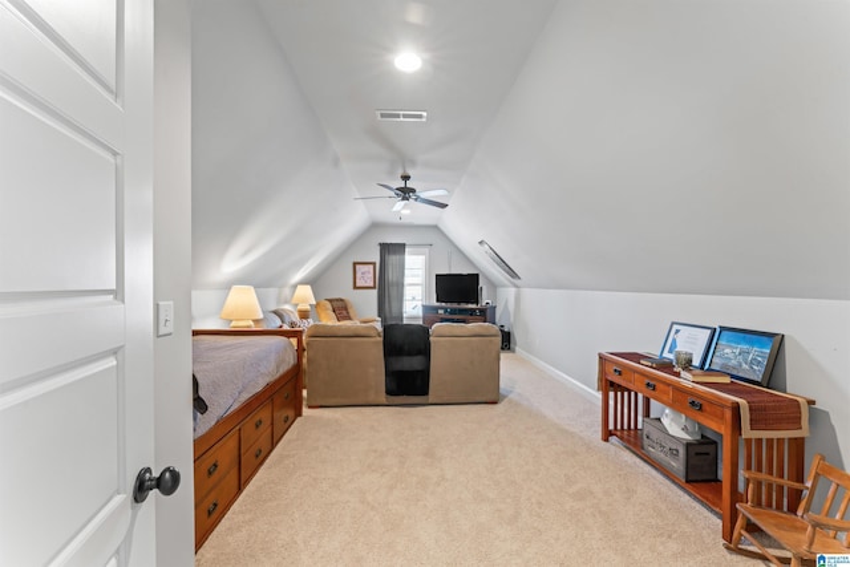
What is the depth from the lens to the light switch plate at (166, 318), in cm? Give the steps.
Opposite edges: (165, 300), (165, 336)
Physical span across the line of sight ≈ 11.8 cm
Span in the image = 336 - 300 = 36 px
Focal length ≈ 390 px
Distance from the camera = focal length * physical span / span in the image = 390 * 11.8 / 36 = 127.8 cm
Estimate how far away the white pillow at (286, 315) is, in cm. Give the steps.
Opposite edges: (272, 313), (296, 313)
Physical span across the line of sight ≈ 34.1 cm
Span in the image = 296 - 272 = 24 px
Distance from the camera = focal length * physical span / span in the image = 390 * 34.1 / 24 = 554.1 cm
